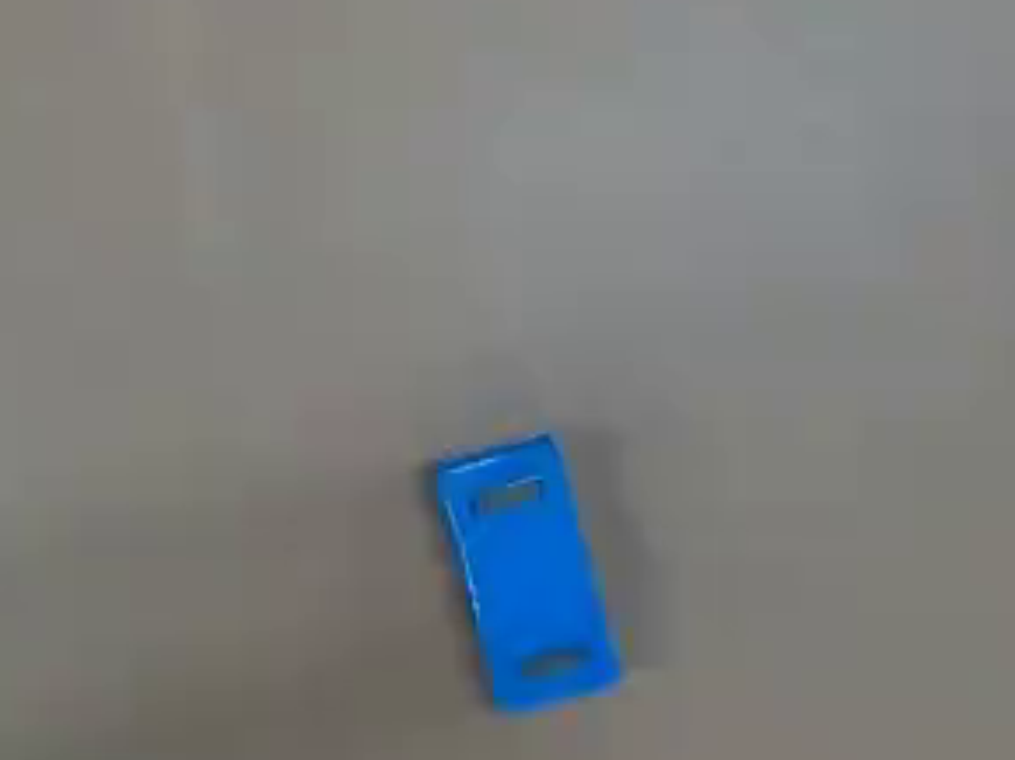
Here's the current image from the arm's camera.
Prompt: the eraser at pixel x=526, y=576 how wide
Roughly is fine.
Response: Approximately 5 centimetres.

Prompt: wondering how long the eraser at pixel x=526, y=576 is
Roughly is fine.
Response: I'd put the eraser at pixel x=526, y=576 at 11 centimetres.

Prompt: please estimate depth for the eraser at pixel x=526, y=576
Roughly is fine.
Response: It's 56 centimetres away.

